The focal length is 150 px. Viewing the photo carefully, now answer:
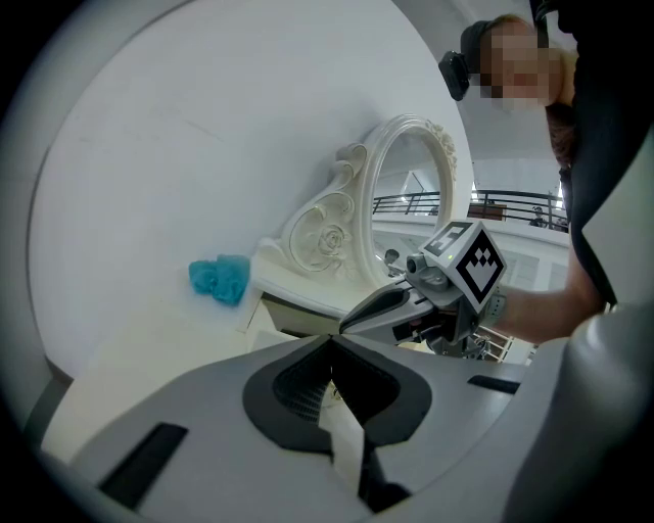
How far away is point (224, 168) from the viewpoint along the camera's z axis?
233 mm

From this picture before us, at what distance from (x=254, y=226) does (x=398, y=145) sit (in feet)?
1.614

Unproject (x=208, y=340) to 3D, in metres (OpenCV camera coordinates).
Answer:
(-0.214, 0.144, 0.217)

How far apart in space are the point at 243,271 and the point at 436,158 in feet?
2.660

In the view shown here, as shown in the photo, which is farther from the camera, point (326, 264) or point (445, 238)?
point (326, 264)

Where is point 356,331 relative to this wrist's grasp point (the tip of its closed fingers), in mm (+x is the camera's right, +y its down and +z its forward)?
(21, 23, 46)

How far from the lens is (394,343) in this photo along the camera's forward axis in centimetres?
14.9

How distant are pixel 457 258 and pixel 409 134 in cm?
52.7

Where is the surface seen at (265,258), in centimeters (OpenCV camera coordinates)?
(-11.8, -0.3, 27.3)

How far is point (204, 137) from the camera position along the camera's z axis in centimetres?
19.7

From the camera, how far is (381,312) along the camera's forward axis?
16.3 centimetres

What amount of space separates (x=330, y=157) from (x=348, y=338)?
0.380 meters

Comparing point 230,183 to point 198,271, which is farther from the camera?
point 230,183

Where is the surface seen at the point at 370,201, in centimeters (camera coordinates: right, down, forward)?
(9.7, -13.8, 34.1)

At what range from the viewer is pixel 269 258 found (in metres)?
0.278

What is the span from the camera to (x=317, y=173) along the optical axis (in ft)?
1.068

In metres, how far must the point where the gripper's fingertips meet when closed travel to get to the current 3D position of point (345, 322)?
0.069

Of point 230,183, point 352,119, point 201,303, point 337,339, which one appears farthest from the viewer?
point 352,119

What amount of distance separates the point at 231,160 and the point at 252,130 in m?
0.079

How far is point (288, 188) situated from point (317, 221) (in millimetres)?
95

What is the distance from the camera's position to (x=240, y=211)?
0.268 m

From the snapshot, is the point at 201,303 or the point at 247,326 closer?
the point at 247,326

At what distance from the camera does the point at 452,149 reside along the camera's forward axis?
46.4 centimetres

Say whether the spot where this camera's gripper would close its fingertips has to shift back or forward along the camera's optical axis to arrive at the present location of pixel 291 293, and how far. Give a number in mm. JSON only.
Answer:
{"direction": "forward", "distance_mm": 68}

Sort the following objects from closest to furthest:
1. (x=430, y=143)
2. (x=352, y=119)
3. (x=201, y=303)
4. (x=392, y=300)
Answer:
(x=392, y=300) < (x=201, y=303) < (x=352, y=119) < (x=430, y=143)

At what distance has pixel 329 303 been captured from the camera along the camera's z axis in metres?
0.220

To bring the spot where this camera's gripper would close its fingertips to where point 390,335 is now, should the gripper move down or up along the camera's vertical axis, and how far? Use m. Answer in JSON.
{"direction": "down", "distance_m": 0.026}
